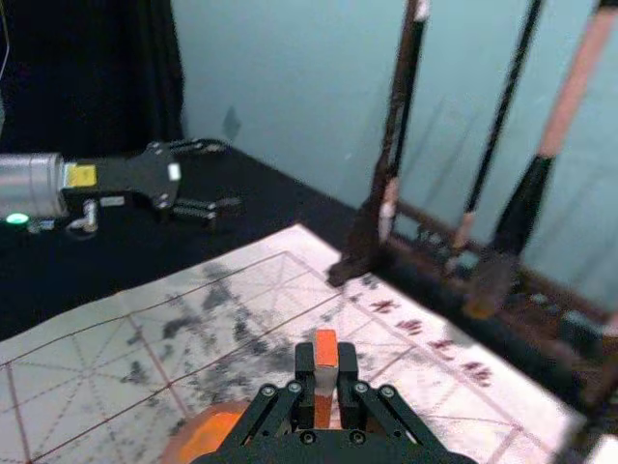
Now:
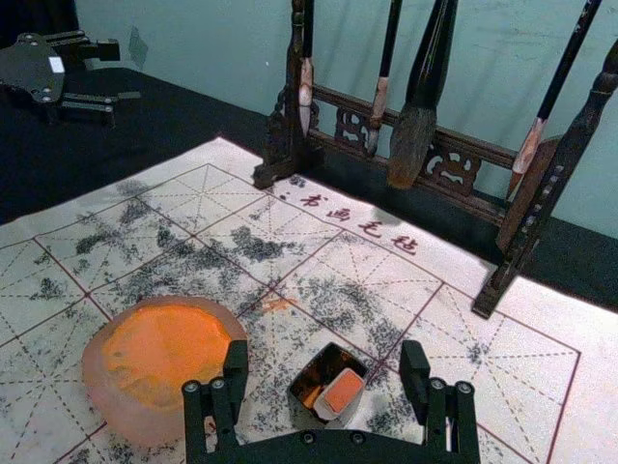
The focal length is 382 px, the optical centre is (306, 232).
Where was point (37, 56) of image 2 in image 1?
[159, 165]
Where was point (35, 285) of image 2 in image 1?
[126, 367]
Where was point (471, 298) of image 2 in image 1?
[551, 453]
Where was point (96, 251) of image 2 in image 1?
[179, 337]
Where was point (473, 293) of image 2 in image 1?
[553, 447]
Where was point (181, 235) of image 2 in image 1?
[256, 330]
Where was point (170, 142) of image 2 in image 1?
[252, 224]
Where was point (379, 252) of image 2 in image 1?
[449, 379]
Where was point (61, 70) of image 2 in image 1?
[176, 177]
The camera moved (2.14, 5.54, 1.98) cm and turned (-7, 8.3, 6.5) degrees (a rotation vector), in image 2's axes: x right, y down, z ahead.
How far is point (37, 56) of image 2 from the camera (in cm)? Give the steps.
In image 1: (159, 165)
Lens distortion: small
With the camera's turn undone = (159, 165) rotated by (7, -8.3, -6.5) degrees = (76, 131)
Parallax in y = 131 − 56 = 75 px
Pixels from centre = 131 − 232 = -101 px
Depth = (focal length × move down − pixels from centre × move ahead) ÷ parallax = (382 × 5.54 − (-101) × 1.98) ÷ 75 = (2116.28 − (-199.98)) ÷ 75 = 2316.26 ÷ 75 = 30.9 cm
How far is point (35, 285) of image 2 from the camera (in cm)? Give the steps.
In image 1: (126, 367)
Lens distortion: small
With the camera's turn undone = (126, 367) rotated by (7, -8.3, -6.5) degrees = (77, 348)
Parallax in y = 348 − 285 = 63 px
Pixels from centre = 348 − 232 = 116 px
Depth = (focal length × move down − pixels from centre × move ahead) ÷ parallax = (382 × 5.54 − 116 × 1.98) ÷ 63 = (2116.28 − 229.68) ÷ 63 = 1886.6 ÷ 63 = 29.9 cm
